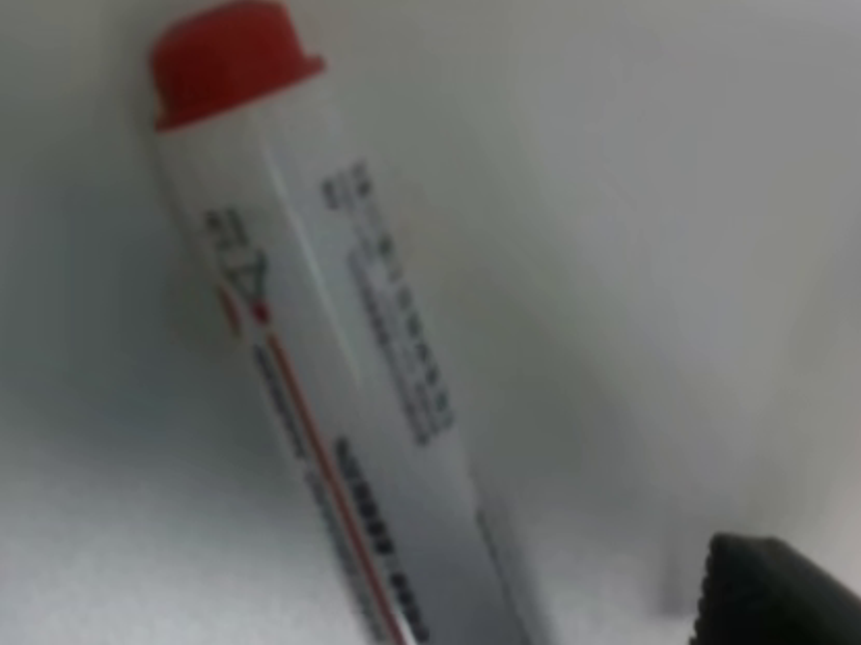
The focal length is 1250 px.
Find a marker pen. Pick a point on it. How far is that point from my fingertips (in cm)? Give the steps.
Where the fingertips would meet: at (342, 643), depth ≈ 12.0 cm
Marker pen: at (341, 380), depth ≈ 10.6 cm
Forward = object depth − fingertip depth = 10.6 − 12.0 = -1.4 cm
Right of the fingertips ≈ -0.1 cm
Down from the fingertips ≈ -2.6 cm
Straight-line distance = √(forward² + right² + down²) = √((-1.4)² + (-0.1)² + (-2.6)²) = 3.0 cm
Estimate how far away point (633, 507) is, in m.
0.125
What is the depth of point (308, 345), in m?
0.106
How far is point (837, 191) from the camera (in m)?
0.120
